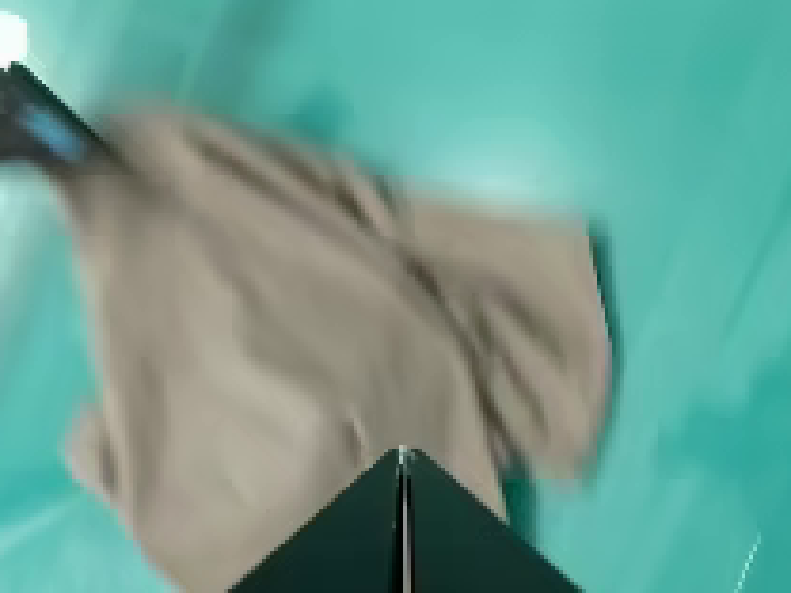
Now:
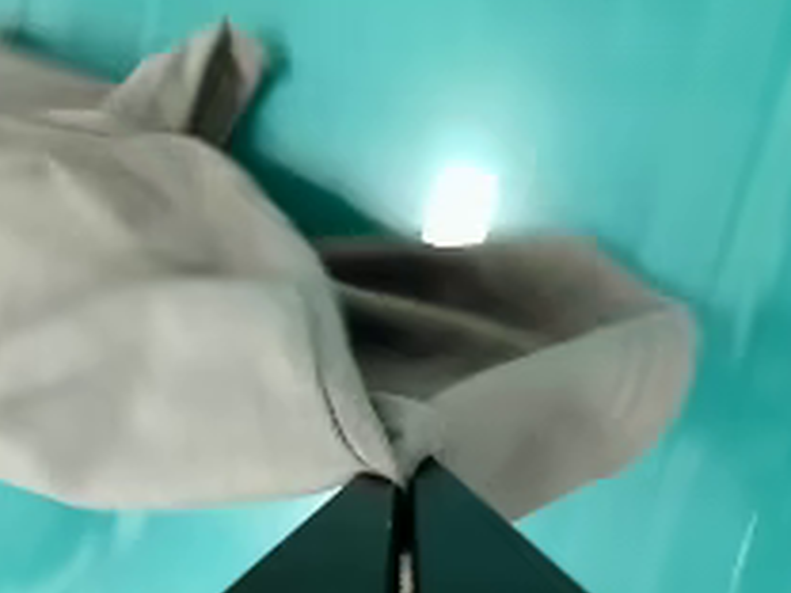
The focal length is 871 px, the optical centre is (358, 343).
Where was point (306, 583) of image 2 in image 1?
on the gripper
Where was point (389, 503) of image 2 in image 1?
on the gripper
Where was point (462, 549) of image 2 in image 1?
on the gripper
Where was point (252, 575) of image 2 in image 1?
on the gripper
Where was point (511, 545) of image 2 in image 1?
on the gripper
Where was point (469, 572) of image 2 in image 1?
on the gripper
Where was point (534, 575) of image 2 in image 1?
on the gripper
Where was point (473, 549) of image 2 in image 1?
on the gripper
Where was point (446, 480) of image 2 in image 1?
on the gripper
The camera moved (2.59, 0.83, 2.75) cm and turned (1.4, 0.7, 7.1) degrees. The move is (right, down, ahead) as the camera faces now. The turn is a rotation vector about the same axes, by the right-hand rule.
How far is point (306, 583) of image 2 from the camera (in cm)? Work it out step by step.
Match in image 1: it moves with the camera, so can't triangulate
Estimated depth ≈ 11.1 cm
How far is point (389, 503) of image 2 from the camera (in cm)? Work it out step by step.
Match in image 1: it moves with the camera, so can't triangulate
Estimated depth ≈ 14.1 cm
